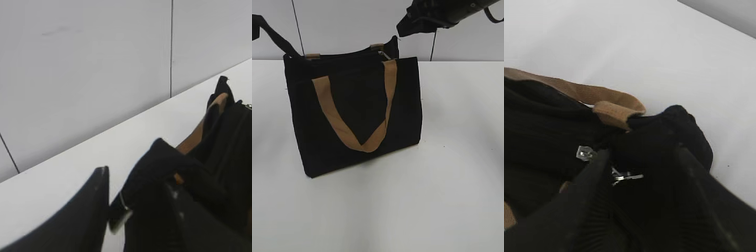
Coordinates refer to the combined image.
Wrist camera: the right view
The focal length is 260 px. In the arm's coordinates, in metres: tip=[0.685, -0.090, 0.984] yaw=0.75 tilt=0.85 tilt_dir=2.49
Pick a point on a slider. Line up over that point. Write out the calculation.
Slider: at (586, 152)
Where the gripper would land: (672, 204)
Gap right in the image: about -0.037 m
Gap up in the image: about 0.016 m
Image right, in the arm's axes = (cos(yaw), sin(yaw)) = (cos(0.75), sin(0.75)) = (0.732, 0.682)
Image up, in the arm's axes = (-sin(yaw), cos(yaw)) = (-0.682, 0.732)
Move = gap right * image right + gap up * image up = -0.037 * (0.732, 0.682) + 0.016 * (-0.682, 0.732) = (-0.038, -0.014) m
Target = tip + move = (0.685, -0.090) + (-0.038, -0.014) = (0.647, -0.104) m
Distance to move = sqrt((-0.038)^2 + (-0.014)^2) = 0.040 m
Lined up to begin with (within 0.02 m)? 0.040 >= 0.02, so no
